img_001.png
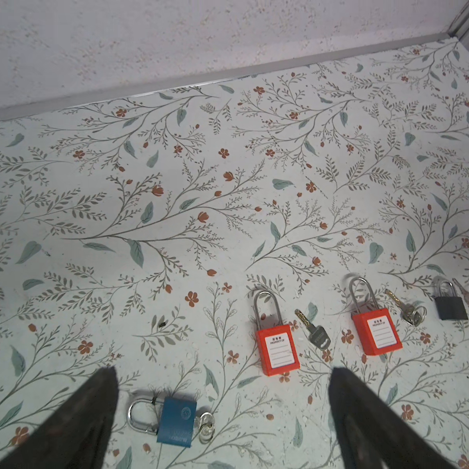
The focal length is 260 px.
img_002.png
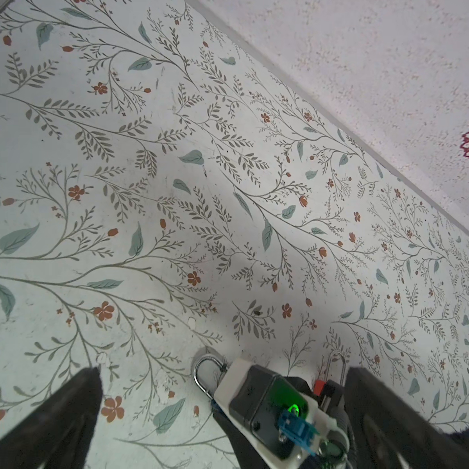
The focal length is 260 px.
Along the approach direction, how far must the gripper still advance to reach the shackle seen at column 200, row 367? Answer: About 11.7 centimetres
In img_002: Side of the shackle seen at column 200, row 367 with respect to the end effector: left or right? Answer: Left
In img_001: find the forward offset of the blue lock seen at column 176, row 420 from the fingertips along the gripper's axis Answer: About 9.8 centimetres
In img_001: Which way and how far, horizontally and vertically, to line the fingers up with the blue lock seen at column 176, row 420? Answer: 4.5 centimetres to the left; 19.3 centimetres down
